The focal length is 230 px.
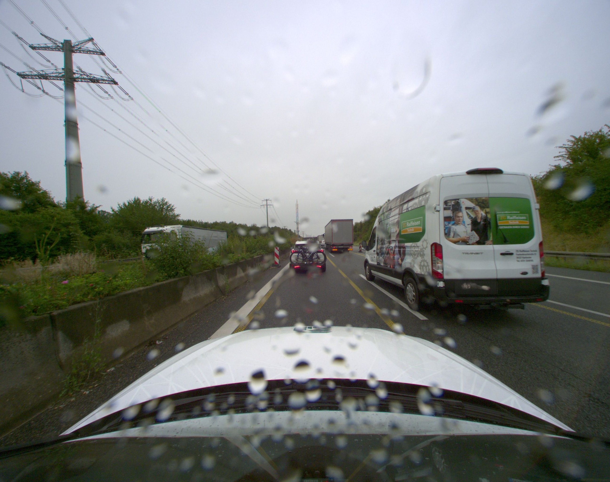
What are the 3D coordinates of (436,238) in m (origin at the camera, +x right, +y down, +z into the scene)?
(2.22, -0.01, 3.98)

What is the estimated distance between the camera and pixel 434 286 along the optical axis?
394 cm

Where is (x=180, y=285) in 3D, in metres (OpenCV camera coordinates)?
(-2.63, 0.91, 4.64)

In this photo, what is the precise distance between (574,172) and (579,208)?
9.37 ft

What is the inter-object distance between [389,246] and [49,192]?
42770 millimetres

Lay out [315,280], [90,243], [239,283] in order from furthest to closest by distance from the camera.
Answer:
[90,243], [315,280], [239,283]

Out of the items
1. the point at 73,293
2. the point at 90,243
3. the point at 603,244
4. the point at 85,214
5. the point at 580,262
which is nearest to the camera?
the point at 73,293

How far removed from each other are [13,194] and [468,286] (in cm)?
4213

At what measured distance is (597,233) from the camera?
14.7 m

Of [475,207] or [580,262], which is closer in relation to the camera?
[475,207]

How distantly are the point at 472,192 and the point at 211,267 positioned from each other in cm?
615

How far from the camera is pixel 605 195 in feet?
52.3

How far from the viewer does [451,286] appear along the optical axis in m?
3.72

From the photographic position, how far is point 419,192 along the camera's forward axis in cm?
467

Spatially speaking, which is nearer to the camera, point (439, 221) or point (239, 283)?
point (439, 221)

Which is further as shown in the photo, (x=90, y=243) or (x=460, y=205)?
(x=90, y=243)

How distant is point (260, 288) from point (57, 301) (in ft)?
16.5

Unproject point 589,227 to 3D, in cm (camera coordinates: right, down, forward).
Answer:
(1892, -78, 1539)

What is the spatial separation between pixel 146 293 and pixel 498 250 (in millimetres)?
5774

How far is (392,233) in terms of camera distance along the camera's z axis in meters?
5.99

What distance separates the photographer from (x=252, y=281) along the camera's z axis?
28.9 feet

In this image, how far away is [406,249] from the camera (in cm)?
509

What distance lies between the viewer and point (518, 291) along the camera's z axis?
363 cm
